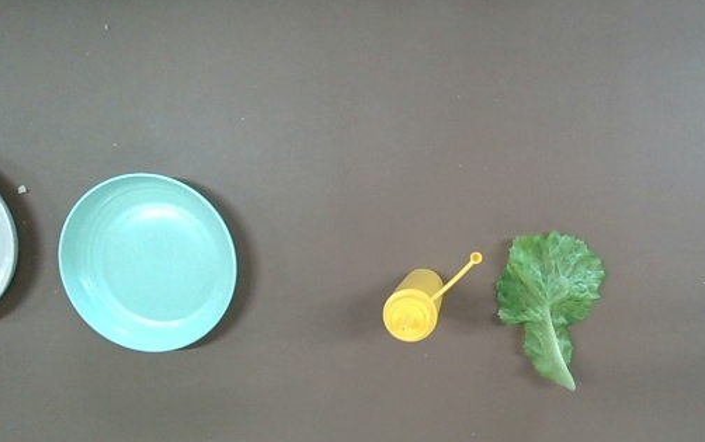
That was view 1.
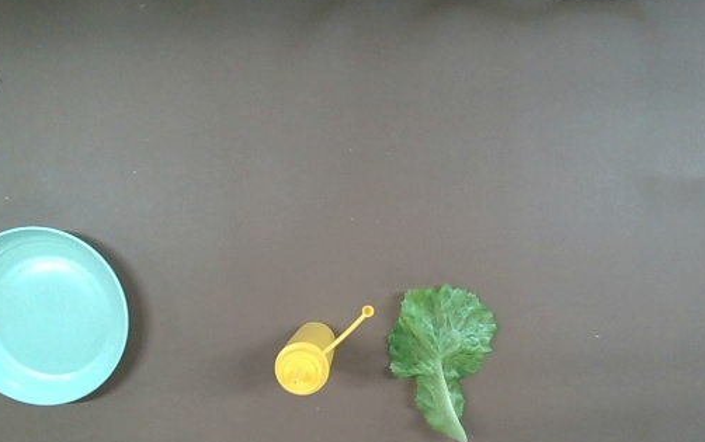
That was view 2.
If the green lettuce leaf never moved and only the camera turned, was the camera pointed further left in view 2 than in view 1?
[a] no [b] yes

a

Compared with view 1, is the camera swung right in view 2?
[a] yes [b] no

a

